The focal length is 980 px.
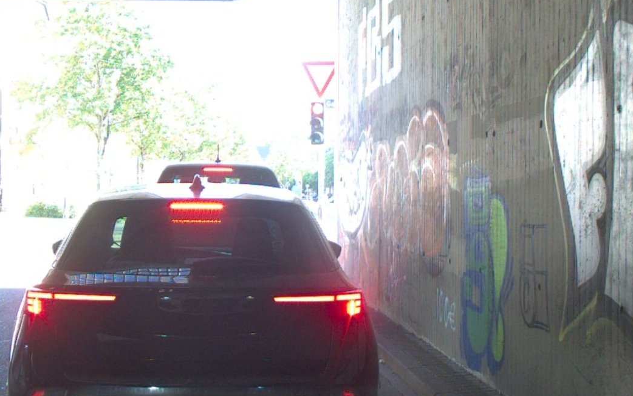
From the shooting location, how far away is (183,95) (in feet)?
254

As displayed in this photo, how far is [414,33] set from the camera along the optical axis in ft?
34.1

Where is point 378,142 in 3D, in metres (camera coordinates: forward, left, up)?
(12.37, -0.77, 0.66)

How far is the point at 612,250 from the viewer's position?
549 cm

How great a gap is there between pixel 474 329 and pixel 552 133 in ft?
7.42

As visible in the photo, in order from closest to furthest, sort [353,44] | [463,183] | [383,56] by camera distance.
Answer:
1. [463,183]
2. [383,56]
3. [353,44]

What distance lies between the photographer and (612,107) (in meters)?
5.46

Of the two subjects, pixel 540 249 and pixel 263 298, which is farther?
pixel 540 249

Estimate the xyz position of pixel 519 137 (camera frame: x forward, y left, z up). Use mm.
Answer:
(6958, -1410, 404)

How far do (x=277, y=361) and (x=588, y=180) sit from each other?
8.11ft

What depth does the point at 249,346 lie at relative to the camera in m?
4.23

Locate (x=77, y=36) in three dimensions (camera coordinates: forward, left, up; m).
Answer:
(52.55, 13.01, 8.38)

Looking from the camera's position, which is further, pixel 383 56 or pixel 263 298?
pixel 383 56

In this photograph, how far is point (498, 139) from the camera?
743 cm

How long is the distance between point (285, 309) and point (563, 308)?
248 cm

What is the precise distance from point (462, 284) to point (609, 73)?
10.7ft

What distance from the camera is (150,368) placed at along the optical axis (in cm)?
420

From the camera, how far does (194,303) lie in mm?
4251

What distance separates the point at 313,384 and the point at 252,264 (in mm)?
583

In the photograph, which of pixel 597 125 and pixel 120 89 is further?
pixel 120 89

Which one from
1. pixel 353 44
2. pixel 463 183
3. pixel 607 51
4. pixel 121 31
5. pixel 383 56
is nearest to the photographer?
pixel 607 51

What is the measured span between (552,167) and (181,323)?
10.1 ft

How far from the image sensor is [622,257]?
5368 millimetres
